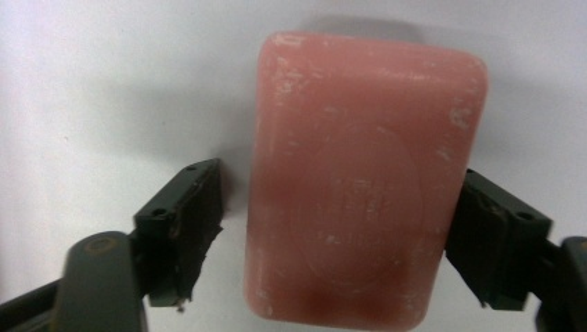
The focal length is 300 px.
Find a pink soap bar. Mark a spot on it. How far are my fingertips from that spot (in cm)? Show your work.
Where the fingertips would meet: pixel (316, 183), depth ~ 11.2 cm
Pink soap bar: pixel (363, 184), depth ~ 6.3 cm
Forward = object depth - fingertip depth = 6.3 - 11.2 = -4.9 cm
Right of the fingertips ~ 0.6 cm
Down from the fingertips ~ -0.3 cm
Distance = sqrt(forward**2 + right**2 + down**2) = sqrt((-4.9)**2 + 0.6**2 + (-0.3)**2) = 4.9 cm
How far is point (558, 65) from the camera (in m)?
0.091
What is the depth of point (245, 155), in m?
0.100
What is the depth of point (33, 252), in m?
0.110
